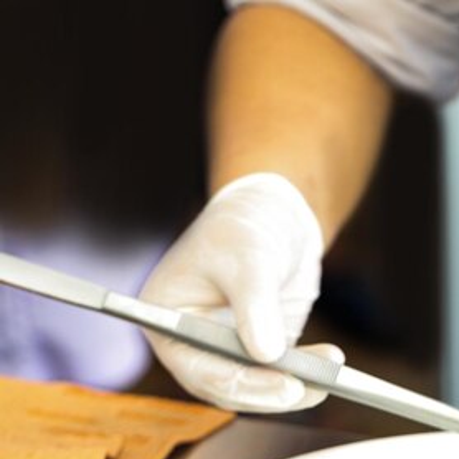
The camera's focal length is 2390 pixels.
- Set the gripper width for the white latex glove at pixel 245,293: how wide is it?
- 3.4 inches
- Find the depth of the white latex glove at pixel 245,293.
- 46.0 inches
